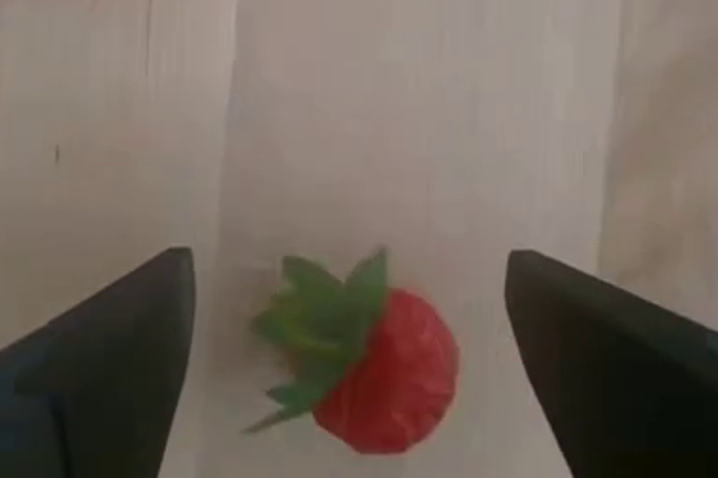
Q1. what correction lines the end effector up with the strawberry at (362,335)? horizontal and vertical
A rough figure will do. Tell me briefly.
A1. 0.00 m right and 0.01 m down.

